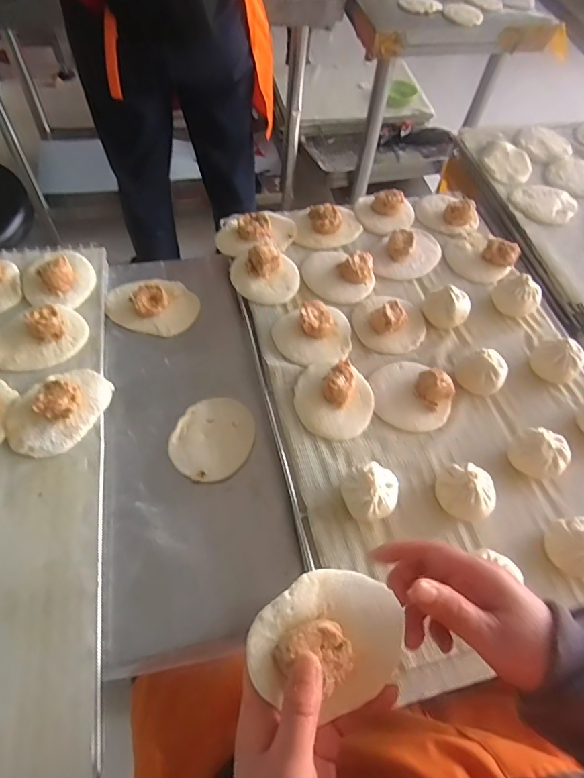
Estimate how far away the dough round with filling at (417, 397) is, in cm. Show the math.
Endpoints: (371, 387), (455, 387)
Real size ≈ 9.4 cm
Size in pixels = 455 - 371 = 84 px
Focal length ≈ 470 px
Distance from the camera = focal length × real size / size in pixels = 470 × 9.4 / 84 = 52.6 cm
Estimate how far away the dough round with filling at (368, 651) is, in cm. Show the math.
Endpoints: (246, 642), (404, 642)
Real size ≈ 10.0 cm
Size in pixels = 404 - 246 = 158 px
Distance from the camera = focal length × real size / size in pixels = 470 × 10.0 / 158 = 29.7 cm
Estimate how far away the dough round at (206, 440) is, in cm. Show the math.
Endpoints: (168, 439), (255, 439)
Real size ≈ 9.8 cm
Size in pixels = 255 - 168 = 87 px
Distance from the camera = focal length × real size / size in pixels = 470 × 9.8 / 87 = 52.9 cm
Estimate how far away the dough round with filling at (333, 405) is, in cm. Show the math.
Endpoints: (293, 399), (374, 399)
Real size ≈ 8.9 cm
Size in pixels = 374 - 293 = 81 px
Distance from the camera = focal length × real size / size in pixels = 470 × 8.9 / 81 = 51.6 cm
